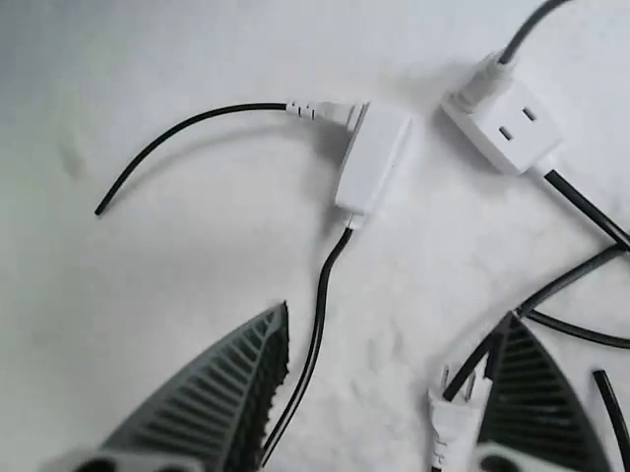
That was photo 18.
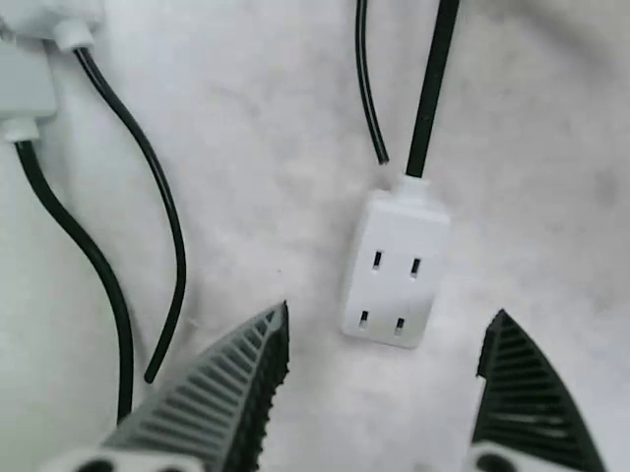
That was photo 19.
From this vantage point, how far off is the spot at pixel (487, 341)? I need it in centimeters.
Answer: That's 10.8 centimetres.
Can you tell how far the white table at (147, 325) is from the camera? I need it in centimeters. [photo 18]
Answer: Roughly 24.6 centimetres.
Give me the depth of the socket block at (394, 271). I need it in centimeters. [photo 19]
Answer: Roughly 14.7 centimetres from the viewpoint.
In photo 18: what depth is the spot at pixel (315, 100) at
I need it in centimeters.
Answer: Approximately 22.2 centimetres.
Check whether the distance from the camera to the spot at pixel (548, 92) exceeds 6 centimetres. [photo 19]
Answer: Yes.
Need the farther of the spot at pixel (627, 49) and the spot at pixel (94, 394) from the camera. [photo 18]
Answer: Farther: the spot at pixel (94, 394)
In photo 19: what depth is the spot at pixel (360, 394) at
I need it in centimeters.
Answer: About 18.0 centimetres from the camera.
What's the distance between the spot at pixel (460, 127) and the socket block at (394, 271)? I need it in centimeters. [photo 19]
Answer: Just about 5.2 centimetres.
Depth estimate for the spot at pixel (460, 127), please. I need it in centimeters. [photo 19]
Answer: Maybe 14.6 centimetres.
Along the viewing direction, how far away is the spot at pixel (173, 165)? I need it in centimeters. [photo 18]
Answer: 23.6 centimetres or so.
